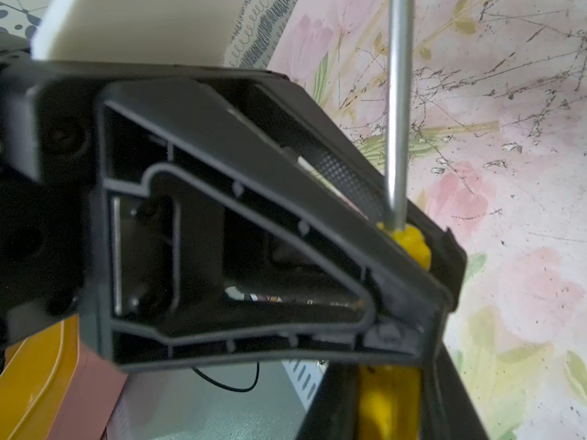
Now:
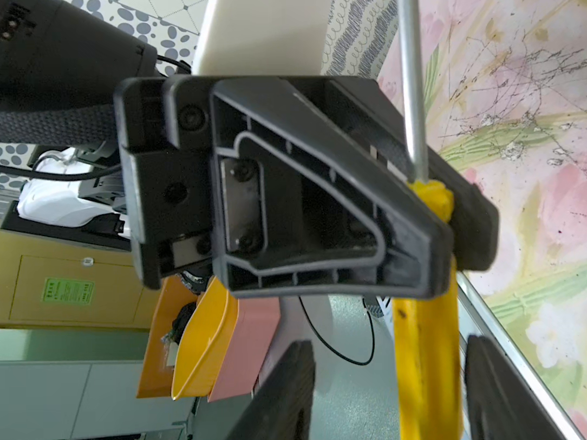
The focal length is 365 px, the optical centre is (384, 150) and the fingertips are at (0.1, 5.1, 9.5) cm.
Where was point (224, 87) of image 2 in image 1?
[124, 96]
